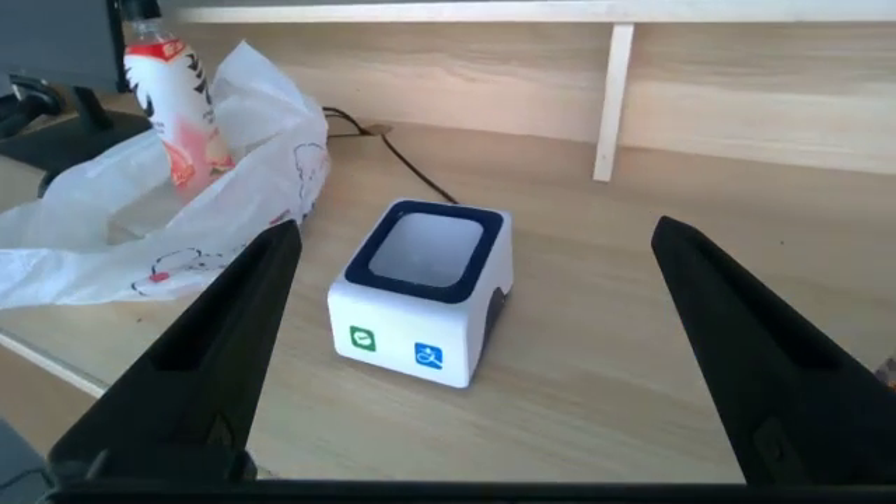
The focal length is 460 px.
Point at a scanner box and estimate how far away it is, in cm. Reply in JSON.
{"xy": [419, 293], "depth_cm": 28.0}
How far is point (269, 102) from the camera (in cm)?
52.5
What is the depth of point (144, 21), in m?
0.400
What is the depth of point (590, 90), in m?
0.540
